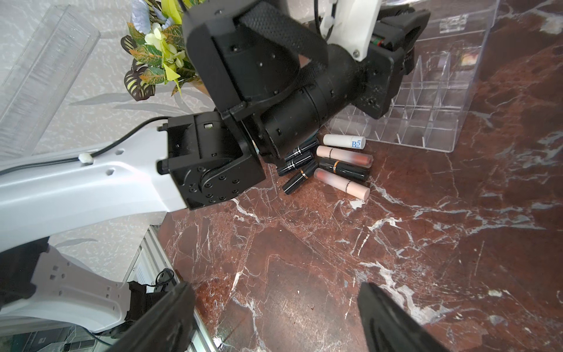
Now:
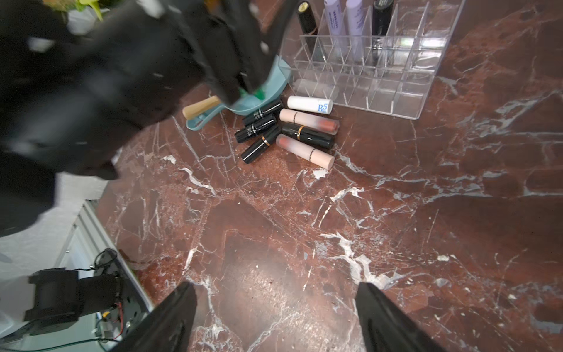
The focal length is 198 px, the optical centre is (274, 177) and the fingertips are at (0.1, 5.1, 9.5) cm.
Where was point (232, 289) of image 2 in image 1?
[275, 312]
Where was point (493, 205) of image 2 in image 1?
[547, 238]
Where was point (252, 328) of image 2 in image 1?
out of view
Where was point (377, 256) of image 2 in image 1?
[420, 288]
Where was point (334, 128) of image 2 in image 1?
[368, 162]
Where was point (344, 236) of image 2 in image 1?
[384, 265]
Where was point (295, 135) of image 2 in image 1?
[331, 168]
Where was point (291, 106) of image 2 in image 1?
[326, 143]
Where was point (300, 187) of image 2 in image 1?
[338, 216]
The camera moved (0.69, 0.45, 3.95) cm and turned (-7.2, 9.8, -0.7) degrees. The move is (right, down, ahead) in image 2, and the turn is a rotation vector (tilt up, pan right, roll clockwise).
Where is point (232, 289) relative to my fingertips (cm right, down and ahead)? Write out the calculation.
In image 1: (275, 312)
Lens distortion: small
Corrected for the turn = (275, 312) rotated by (7.2, -9.8, 0.7) degrees = (241, 280)
Parallax in x = 241 − 232 = 9 px, too small to triangulate
Depth by eye ≈ 30.5 cm
Right of the camera ≈ -6.5 cm
Down from the camera ≈ 16.0 cm
From the fingertips = (right, down, depth) − fingertips = (-6.5, 16.0, 30.5) − (0.1, 5.1, 9.5) = (-6.6, 10.9, 21.0) cm
Would closing now pinch that exact spot? no
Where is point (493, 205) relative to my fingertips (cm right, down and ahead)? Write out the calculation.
In image 1: (547, 238)
Lens distortion: small
Corrected for the turn = (547, 238) rotated by (7.2, -9.8, 0.7) degrees = (461, 206)
Parallax in x = 461 − 493 = -32 px
Pixels from centre = 461 − 274 = 187 px
Depth = (focal length × move right − pixels from centre × move ahead) / parallax = (198 × 0.69 − 187 × 3.95) / (-32) = (136.62 − 738.65) / (-32) = -602.03 / (-32) = 18.8 cm
Right of the camera ≈ 20.8 cm
Down from the camera ≈ 2.5 cm
From the fingertips = (right, down, depth) − fingertips = (20.8, 2.5, 18.8) − (0.1, 5.1, 9.5) = (20.7, -2.6, 9.3) cm
Would closing now pinch that exact spot? no
